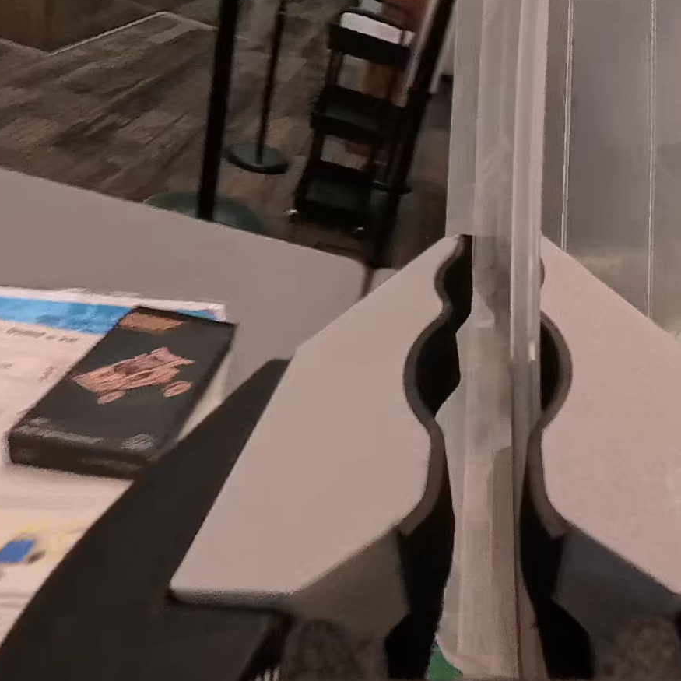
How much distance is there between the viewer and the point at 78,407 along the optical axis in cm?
50.7

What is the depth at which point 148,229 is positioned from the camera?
2.591ft

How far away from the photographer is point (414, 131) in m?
2.09

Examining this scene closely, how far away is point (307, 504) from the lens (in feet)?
0.25

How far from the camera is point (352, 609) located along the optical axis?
0.232 ft

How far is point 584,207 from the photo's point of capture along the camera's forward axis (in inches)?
7.54

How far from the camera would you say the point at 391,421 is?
85 mm
